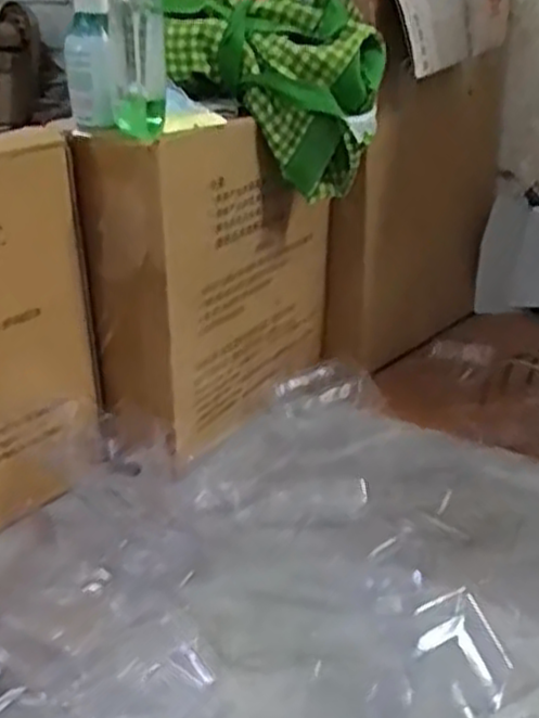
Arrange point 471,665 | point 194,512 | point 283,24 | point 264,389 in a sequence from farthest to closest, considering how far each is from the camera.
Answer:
point 264,389 → point 283,24 → point 194,512 → point 471,665

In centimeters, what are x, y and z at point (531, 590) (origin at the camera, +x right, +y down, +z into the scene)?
(18.0, 15.8, 54.8)

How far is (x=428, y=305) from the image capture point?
100.5 cm

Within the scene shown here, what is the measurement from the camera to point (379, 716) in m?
0.461

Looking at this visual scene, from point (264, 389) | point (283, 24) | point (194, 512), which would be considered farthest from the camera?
point (264, 389)

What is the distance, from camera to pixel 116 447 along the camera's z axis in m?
0.635

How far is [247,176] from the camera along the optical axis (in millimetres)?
687

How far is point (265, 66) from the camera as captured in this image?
2.227ft

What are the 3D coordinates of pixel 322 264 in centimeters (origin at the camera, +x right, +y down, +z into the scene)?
(5.4, -9.6, 84.1)

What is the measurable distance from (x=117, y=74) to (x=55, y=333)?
0.191 m

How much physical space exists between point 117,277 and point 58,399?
0.105 m

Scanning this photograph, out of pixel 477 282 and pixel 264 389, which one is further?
pixel 477 282

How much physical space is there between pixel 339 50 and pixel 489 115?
394 millimetres

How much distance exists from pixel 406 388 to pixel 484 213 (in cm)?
29.7

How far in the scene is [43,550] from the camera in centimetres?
54.5

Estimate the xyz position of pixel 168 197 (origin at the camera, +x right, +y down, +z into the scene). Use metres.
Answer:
(-0.072, -0.115, 0.601)

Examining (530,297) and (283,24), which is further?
(530,297)

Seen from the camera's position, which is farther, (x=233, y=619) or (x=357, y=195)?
(x=357, y=195)

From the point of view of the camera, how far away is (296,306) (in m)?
0.817

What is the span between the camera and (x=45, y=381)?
0.626 metres

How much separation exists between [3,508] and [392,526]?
0.292 meters

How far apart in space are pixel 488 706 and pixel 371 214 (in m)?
0.527

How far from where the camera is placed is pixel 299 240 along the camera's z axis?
31.15 inches
